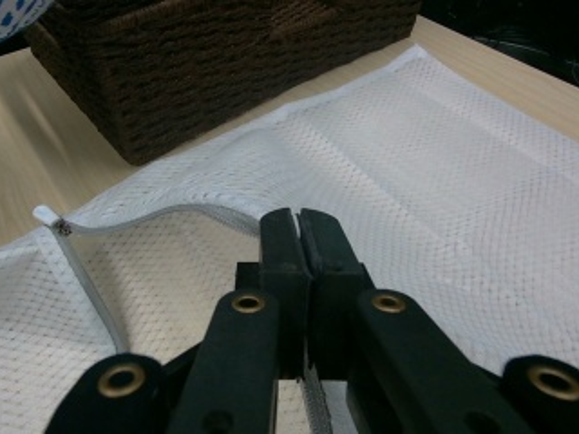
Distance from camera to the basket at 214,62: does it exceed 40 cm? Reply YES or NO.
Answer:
NO
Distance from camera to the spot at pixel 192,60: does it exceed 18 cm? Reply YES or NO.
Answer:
YES
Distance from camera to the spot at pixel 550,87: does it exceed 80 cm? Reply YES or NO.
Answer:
NO
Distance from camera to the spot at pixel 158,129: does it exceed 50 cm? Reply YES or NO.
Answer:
NO
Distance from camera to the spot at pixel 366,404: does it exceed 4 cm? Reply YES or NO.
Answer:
YES
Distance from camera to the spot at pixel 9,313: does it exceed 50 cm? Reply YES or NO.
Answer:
NO
